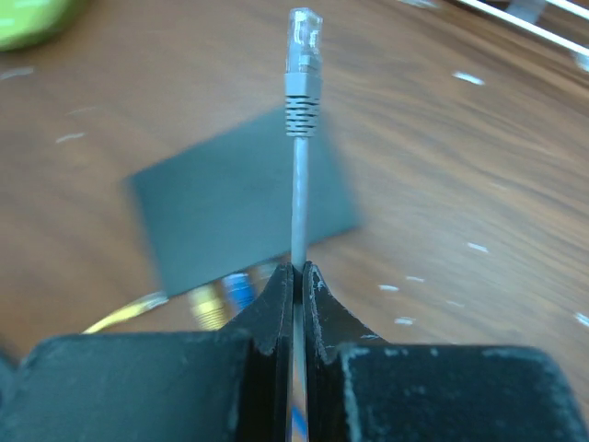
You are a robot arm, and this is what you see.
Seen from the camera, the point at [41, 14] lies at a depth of 0.314 meters.
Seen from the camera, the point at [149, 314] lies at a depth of 0.298 meters.
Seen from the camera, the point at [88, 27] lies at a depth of 0.320 meters.
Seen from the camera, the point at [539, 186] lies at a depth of 0.244 meters.
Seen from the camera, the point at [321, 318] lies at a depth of 0.088 meters.
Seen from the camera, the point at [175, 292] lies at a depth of 0.268 meters.
